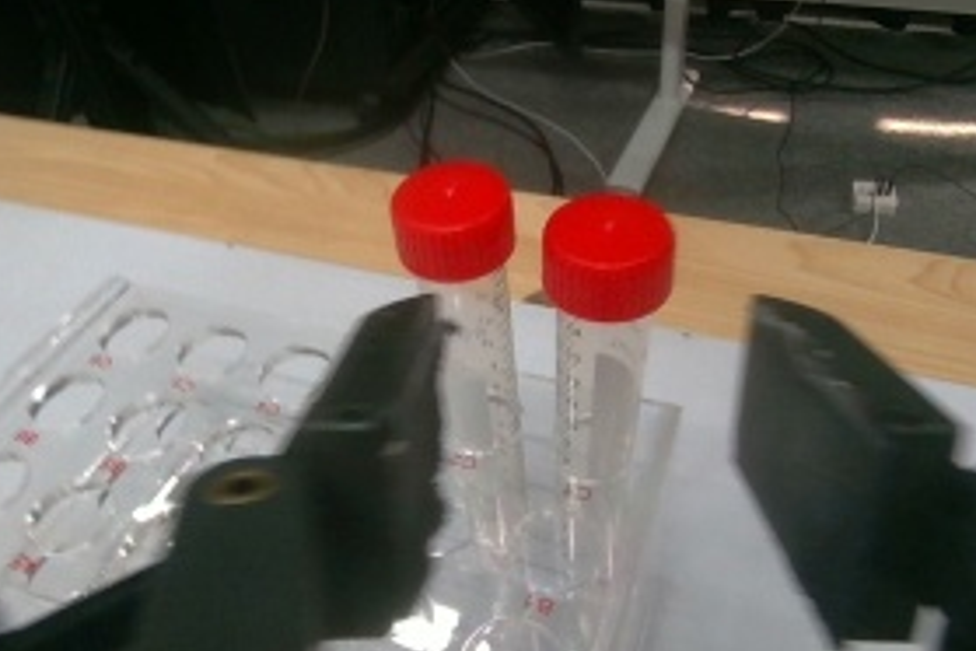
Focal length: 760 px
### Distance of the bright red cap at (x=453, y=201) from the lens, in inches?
5.0 in

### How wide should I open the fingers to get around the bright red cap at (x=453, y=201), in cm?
2.0 cm

